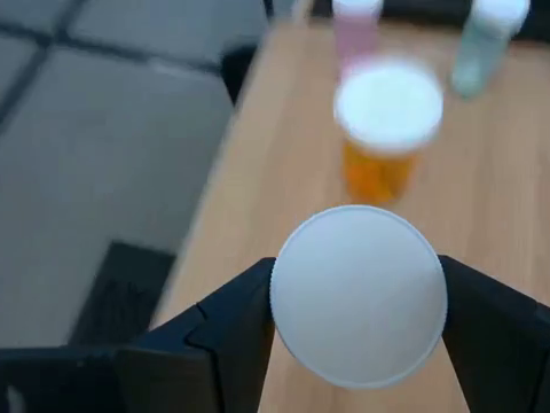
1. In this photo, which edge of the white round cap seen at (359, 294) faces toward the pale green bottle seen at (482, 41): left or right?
right
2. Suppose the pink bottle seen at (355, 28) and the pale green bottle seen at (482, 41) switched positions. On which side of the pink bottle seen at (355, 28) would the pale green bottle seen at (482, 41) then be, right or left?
left
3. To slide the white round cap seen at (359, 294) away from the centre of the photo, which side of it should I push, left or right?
left
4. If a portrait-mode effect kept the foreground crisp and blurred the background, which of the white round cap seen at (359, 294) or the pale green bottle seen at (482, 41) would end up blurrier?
the pale green bottle
